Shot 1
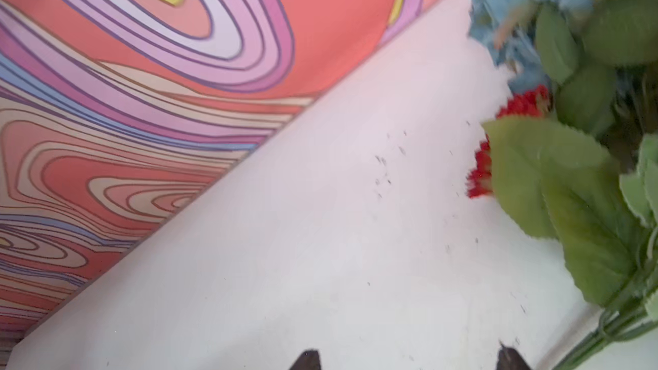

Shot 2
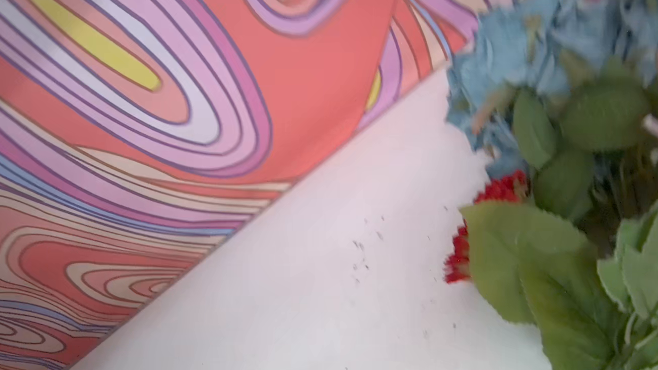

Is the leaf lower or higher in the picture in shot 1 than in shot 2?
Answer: higher
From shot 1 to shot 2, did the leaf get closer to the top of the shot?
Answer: no
